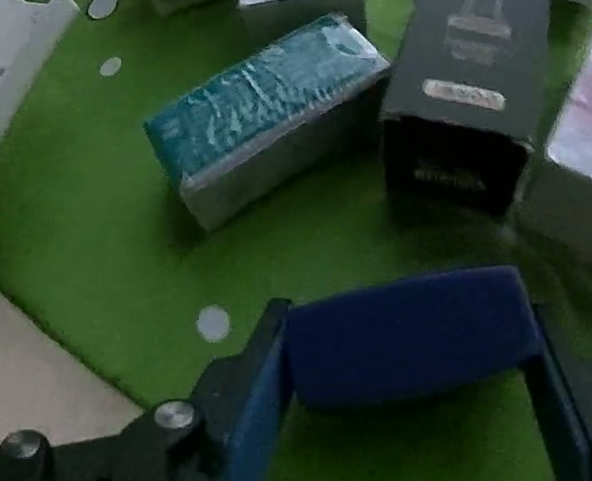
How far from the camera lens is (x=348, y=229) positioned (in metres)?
0.156

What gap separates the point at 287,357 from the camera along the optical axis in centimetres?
11.0

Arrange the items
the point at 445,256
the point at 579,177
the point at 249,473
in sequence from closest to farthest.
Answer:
the point at 249,473, the point at 579,177, the point at 445,256

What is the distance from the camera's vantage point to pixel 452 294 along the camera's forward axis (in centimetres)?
10.3

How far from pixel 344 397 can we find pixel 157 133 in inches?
3.44

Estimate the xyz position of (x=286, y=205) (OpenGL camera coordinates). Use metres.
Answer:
(-0.003, 0.010, -0.163)

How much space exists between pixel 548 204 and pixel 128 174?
131 mm

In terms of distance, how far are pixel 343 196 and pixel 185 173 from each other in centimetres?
4.8

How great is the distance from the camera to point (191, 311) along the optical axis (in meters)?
0.155

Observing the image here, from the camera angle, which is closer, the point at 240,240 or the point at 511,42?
the point at 511,42

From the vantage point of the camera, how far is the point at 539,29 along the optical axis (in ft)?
0.416

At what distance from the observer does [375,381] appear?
102mm

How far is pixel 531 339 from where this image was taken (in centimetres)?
9.7

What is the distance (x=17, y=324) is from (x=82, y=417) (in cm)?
4.0

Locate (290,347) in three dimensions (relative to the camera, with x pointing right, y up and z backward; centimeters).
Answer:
(-0.2, -2.1, -10.8)

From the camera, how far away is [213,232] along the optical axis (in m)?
0.163

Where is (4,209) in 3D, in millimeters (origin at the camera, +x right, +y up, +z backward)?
(-108, 7, -181)

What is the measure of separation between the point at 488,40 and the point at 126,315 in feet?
0.422

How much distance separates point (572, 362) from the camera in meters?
0.089

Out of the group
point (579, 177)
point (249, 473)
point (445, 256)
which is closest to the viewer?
point (249, 473)

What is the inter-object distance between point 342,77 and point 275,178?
35 mm

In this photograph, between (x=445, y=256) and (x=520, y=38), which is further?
(x=445, y=256)

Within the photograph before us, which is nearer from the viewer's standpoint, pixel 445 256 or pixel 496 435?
pixel 496 435
